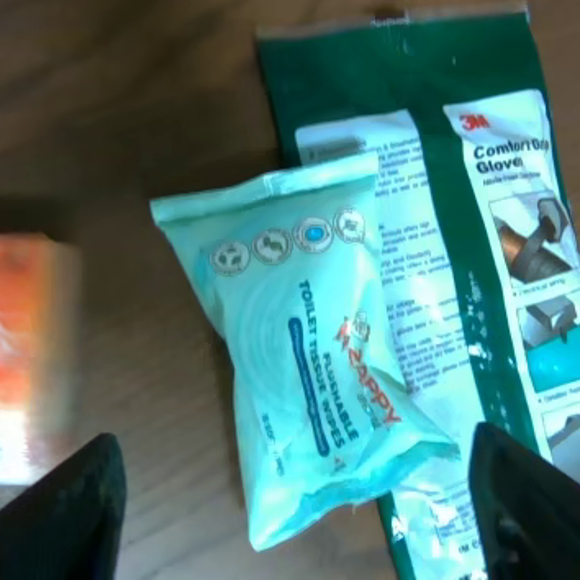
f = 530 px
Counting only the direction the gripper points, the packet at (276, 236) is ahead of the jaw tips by 109 mm.
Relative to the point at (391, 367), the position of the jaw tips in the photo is lower.
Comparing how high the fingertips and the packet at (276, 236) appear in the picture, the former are lower.
